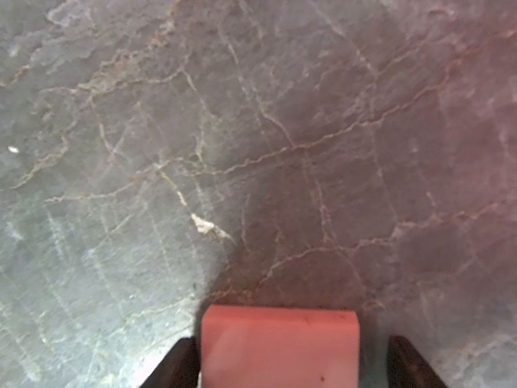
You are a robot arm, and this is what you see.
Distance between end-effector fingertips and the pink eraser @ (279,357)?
8 millimetres
